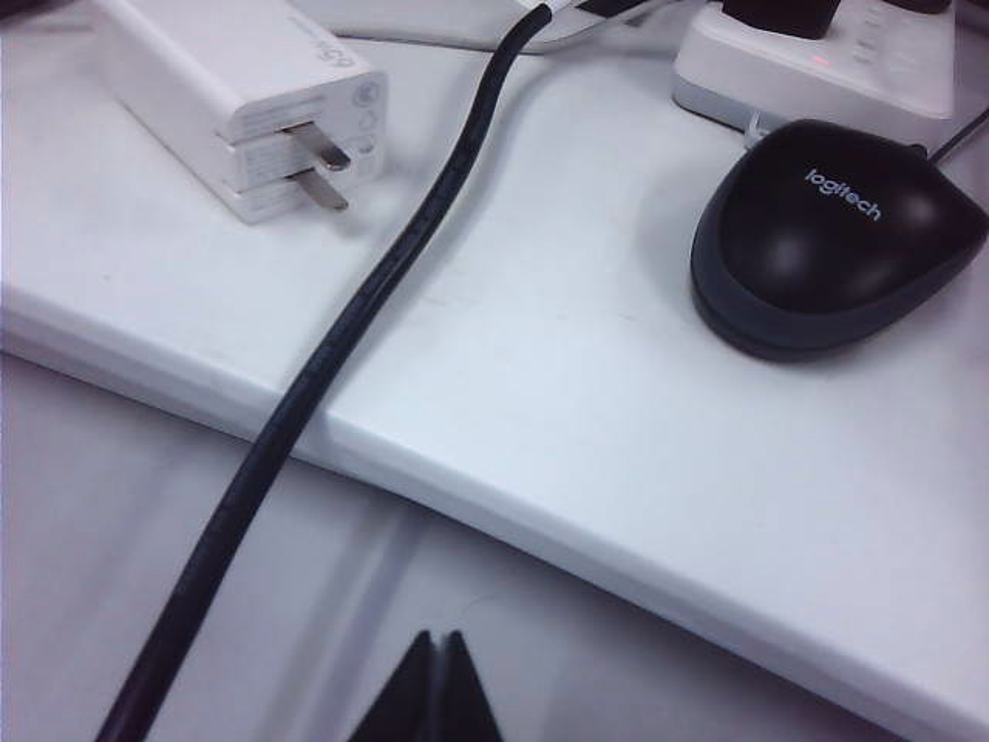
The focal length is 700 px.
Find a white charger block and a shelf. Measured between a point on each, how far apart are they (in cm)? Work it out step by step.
White charger block: pixel (249, 93), depth: about 15.4 cm
Shelf: pixel (618, 449), depth: about 15.0 cm
Difference across the image: about 11.1 cm
Depth difference = 15.4 - 15.0 = 0.4 cm
Straight-line distance = sqrt(difference across the image^2 + depth difference^2) = sqrt(11.1^2 + 0.4^2) = 11.1 cm
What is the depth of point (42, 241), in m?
0.157
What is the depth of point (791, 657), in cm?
13.3
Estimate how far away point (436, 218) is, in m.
0.177
